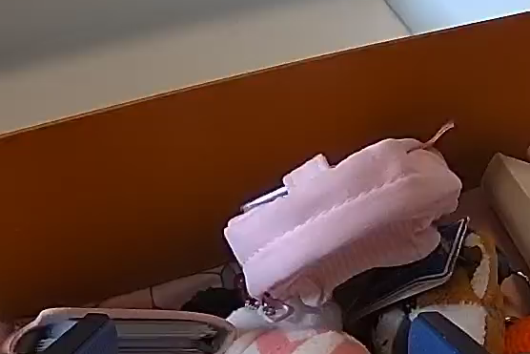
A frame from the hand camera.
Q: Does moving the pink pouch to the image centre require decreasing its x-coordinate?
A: yes
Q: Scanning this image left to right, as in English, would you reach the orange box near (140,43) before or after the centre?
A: before
